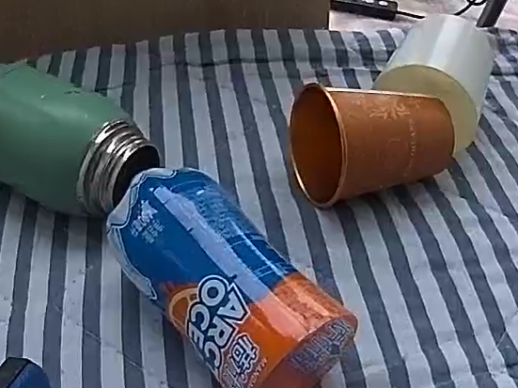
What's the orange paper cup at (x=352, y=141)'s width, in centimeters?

5.9

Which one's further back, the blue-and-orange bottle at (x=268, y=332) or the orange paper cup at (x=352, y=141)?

orange paper cup

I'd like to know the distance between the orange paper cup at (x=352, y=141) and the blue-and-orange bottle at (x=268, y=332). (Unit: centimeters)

12.5

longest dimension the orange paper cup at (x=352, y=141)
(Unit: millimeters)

104

